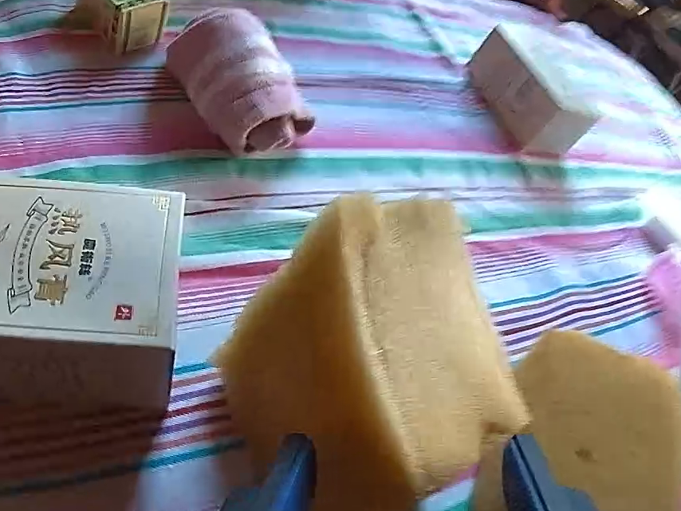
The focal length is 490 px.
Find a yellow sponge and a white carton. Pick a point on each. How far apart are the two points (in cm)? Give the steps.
Yellow sponge: pixel (371, 350), depth ≈ 11.1 cm
White carton: pixel (9, 288), depth ≈ 9.3 cm
Difference in the image plane ≈ 9.3 cm
Depth difference = 11.1 - 9.3 = 1.8 cm
Total distance = √(difference in the image plane² + depth difference²) = √(9.3² + 1.8²) = 9.5 cm
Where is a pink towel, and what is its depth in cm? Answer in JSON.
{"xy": [226, 62], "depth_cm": 19.0}
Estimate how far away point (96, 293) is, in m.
0.105
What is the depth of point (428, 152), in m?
0.280
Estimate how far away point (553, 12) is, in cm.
52.7
